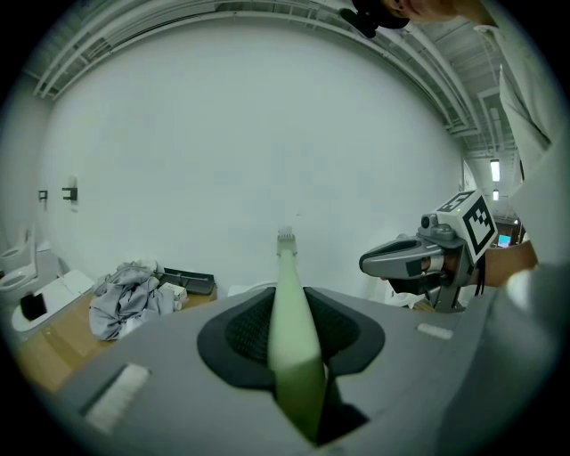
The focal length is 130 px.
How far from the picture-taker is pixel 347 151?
2.055 feet

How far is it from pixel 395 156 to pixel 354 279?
0.861m

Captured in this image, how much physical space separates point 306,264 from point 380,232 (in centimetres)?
51.3

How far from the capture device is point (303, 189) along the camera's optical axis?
2.004 feet

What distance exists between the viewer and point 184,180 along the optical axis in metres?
0.501

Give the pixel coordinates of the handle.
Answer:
(291, 329)

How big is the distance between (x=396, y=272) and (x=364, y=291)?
33.12 inches

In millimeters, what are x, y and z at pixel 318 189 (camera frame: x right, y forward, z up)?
(148, 625, 177)

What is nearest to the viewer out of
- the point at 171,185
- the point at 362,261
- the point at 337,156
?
the point at 362,261

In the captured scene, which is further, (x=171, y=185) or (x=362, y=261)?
(x=171, y=185)

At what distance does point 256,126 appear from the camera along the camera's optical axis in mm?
527

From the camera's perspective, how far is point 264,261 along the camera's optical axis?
62.5 centimetres

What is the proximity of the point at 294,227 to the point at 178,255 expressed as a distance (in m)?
0.580

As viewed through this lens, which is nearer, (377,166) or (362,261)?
(362,261)

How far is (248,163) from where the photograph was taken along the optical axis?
21.56 inches

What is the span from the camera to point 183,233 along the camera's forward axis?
0.533 metres

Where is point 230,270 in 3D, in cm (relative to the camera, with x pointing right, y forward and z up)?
(-27.3, 60.0, -21.2)

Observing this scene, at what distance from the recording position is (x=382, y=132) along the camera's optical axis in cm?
65.7
